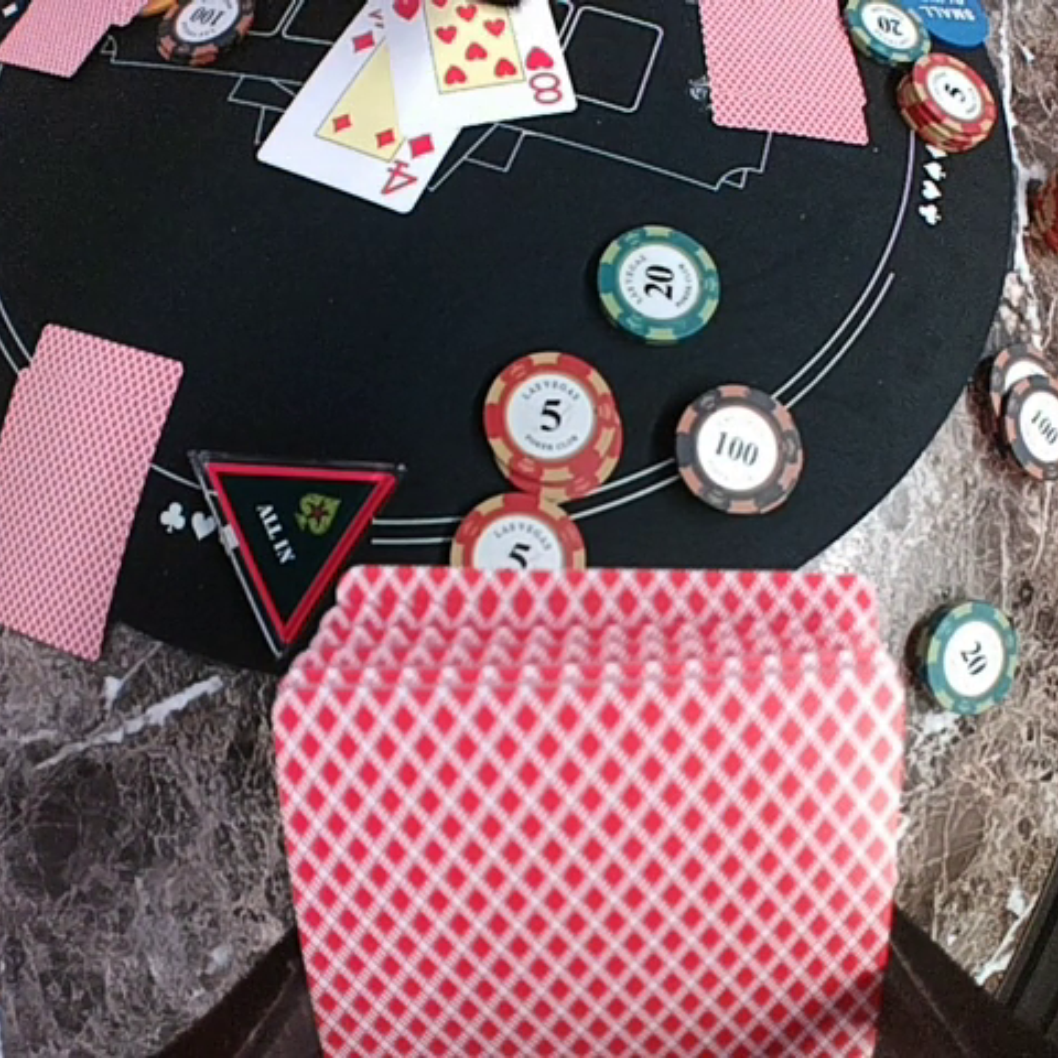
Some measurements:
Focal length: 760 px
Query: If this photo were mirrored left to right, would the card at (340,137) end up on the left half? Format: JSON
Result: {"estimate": "no"}
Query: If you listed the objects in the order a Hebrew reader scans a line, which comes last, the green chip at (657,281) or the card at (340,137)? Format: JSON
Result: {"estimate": "the card"}
